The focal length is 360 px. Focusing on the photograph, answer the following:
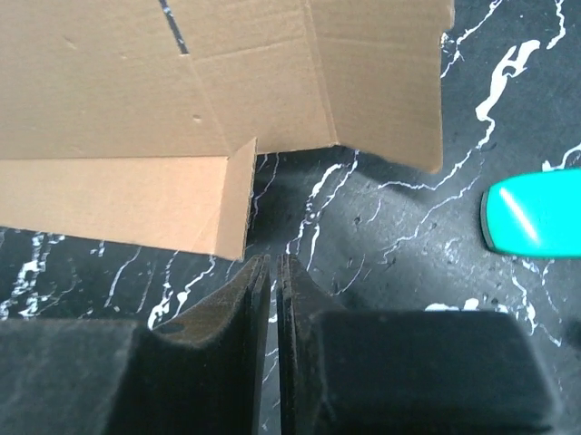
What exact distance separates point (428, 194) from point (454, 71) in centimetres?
7.5

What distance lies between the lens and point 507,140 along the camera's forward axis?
0.649ft

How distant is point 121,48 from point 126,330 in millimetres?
188

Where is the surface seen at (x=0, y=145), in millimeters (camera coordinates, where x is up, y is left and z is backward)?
(61, 236, -286)

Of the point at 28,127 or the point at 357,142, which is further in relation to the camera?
the point at 28,127

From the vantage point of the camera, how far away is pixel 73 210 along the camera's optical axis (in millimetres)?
276

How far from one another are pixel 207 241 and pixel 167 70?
96 millimetres

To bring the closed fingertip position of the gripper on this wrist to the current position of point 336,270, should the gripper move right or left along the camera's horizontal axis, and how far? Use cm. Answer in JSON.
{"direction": "right", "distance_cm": 3.6}

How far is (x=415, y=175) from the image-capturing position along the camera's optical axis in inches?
8.32

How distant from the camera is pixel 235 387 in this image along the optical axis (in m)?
0.07

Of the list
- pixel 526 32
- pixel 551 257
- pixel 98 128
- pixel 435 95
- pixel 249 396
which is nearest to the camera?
pixel 249 396

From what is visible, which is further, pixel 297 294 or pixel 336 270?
pixel 336 270

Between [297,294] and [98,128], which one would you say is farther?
[98,128]

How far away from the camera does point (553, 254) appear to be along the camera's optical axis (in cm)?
16.9

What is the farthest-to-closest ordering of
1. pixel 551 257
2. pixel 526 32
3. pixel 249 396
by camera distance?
pixel 526 32
pixel 551 257
pixel 249 396

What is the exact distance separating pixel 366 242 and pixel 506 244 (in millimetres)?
73

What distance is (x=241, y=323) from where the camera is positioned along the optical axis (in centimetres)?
8.0

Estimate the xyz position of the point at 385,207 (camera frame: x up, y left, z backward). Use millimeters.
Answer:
(8, -56, -214)

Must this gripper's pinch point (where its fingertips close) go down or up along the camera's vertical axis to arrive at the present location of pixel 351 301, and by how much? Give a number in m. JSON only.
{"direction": "down", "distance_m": 0.032}

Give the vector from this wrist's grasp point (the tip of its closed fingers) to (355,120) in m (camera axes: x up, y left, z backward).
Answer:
(0.065, -0.039, -0.022)

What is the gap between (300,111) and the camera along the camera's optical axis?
185 mm

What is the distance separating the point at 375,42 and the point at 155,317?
0.731ft

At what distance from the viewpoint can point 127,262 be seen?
0.27 meters

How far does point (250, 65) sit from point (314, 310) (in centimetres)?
13.0

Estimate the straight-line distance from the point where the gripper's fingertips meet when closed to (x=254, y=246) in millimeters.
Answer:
90

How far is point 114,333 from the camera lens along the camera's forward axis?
0.106 feet

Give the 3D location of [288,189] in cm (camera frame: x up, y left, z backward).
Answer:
(2.0, 0.2, -23.4)
